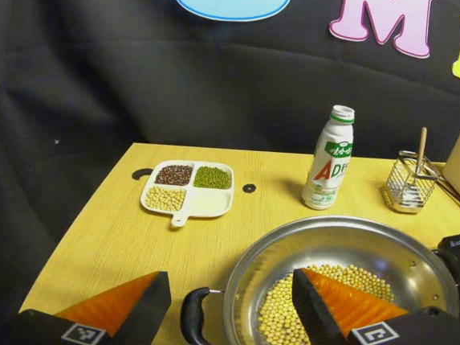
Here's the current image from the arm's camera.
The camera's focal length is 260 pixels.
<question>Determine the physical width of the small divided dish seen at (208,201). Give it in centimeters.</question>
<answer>16.3</answer>
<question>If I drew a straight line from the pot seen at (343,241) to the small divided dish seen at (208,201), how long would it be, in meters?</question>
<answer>0.233</answer>
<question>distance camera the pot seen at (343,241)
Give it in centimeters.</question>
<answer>31.3</answer>
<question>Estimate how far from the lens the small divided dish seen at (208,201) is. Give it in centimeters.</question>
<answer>43.2</answer>
